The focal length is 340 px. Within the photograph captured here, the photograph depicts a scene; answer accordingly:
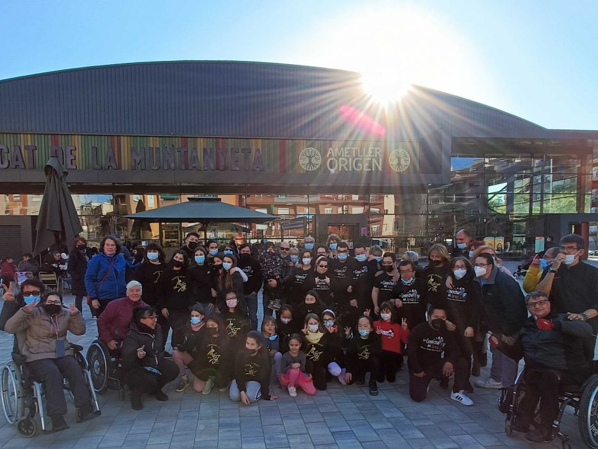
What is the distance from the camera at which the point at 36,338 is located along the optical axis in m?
3.60

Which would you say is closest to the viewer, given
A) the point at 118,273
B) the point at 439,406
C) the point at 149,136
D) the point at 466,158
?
the point at 439,406

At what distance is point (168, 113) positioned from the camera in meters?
16.9

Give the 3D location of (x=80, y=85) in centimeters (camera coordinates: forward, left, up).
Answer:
(1638, 1057, 671)

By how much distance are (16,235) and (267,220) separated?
39.7 feet

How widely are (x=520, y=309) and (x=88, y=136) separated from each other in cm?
1549

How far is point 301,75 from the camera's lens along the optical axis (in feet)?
62.1

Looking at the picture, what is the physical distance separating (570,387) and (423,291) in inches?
73.5

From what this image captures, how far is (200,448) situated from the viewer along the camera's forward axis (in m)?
3.15

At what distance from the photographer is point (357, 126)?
1799 cm

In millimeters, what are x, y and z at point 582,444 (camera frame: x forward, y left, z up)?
(3219, -2664, -2070)

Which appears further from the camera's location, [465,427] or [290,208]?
[290,208]

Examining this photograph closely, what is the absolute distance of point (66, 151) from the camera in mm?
13633

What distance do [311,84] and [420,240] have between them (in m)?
10.3

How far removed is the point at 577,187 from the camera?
1943 centimetres

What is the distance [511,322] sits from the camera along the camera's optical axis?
3.79m

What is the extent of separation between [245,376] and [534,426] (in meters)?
3.00

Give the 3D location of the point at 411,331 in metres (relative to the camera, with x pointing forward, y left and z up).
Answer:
(4.34, -1.43, -1.36)

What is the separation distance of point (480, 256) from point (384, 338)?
163cm

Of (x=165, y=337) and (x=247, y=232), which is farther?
(x=247, y=232)

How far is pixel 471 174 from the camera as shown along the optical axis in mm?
18719

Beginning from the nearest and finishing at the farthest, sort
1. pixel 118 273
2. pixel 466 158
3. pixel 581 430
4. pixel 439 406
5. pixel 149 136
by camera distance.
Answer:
pixel 581 430
pixel 439 406
pixel 118 273
pixel 149 136
pixel 466 158

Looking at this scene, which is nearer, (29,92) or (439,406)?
(439,406)
